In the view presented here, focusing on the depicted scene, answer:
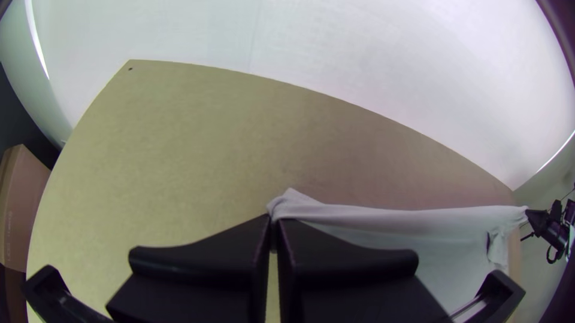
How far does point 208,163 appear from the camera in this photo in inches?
7.66

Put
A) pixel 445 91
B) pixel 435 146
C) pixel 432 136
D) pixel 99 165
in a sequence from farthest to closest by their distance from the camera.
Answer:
pixel 432 136 > pixel 435 146 > pixel 445 91 > pixel 99 165

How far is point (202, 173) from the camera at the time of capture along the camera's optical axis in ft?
0.619

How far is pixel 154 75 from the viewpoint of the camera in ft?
0.786

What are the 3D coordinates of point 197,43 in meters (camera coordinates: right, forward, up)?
(-0.109, 0.246, 0.173)

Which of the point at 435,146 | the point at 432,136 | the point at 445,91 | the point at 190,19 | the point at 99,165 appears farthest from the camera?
the point at 432,136

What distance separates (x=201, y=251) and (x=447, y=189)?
14.44 inches

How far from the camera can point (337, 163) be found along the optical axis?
0.226m

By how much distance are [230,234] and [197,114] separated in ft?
0.606

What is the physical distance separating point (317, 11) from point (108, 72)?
38.6cm

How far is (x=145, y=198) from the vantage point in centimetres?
16.4

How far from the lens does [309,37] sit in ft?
0.750

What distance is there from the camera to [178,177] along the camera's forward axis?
0.181m

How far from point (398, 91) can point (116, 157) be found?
393mm

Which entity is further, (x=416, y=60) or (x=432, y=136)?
(x=432, y=136)

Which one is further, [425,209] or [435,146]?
[435,146]

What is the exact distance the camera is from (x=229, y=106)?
234 millimetres

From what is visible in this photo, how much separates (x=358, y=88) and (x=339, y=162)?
0.138 meters

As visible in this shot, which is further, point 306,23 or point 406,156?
point 406,156

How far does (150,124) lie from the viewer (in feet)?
0.661

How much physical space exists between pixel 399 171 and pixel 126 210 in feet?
1.053

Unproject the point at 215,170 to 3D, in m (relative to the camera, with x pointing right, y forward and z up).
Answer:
(-0.056, 0.193, -0.006)

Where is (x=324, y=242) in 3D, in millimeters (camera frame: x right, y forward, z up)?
(16, 62, -25)
